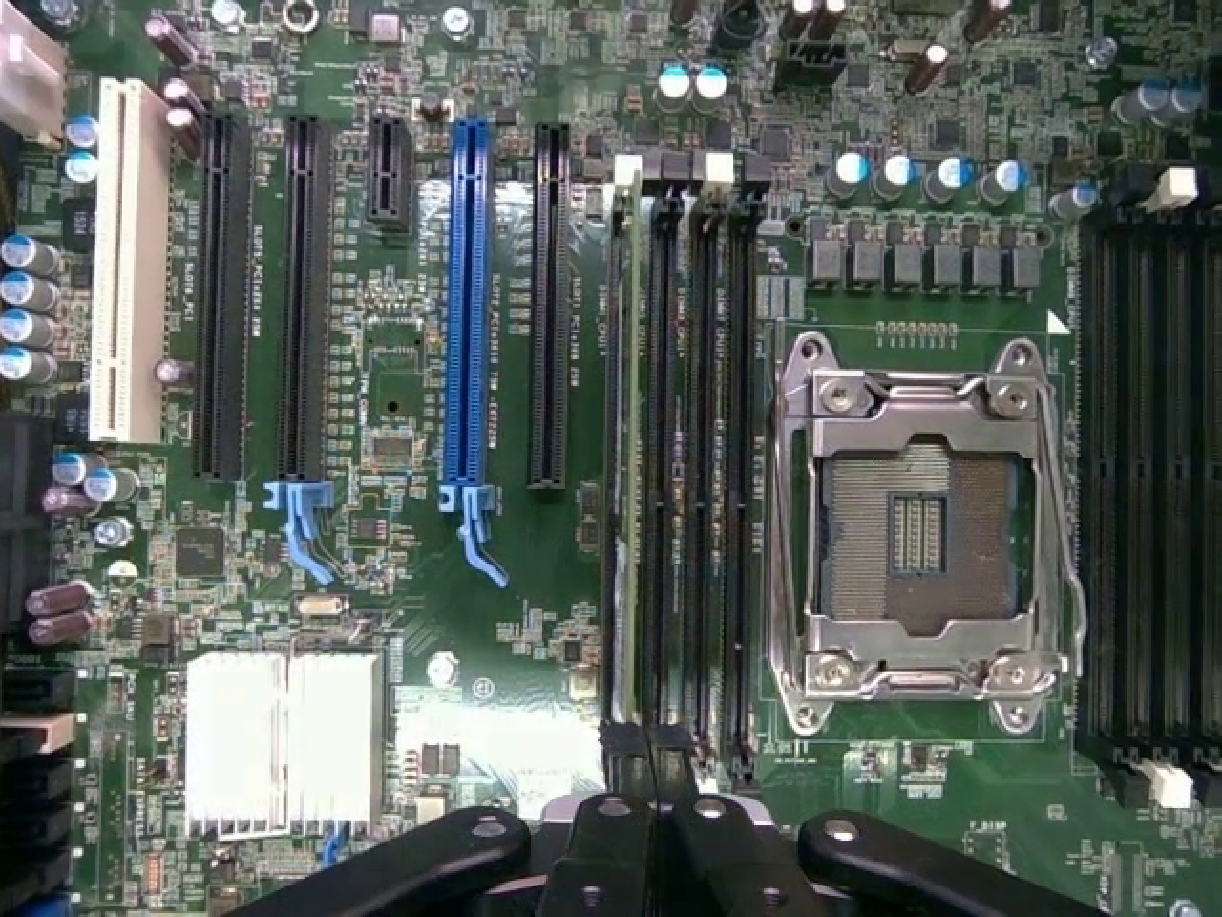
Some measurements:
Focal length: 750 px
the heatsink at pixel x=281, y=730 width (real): 0.05 m.
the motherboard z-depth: 0.19 m.
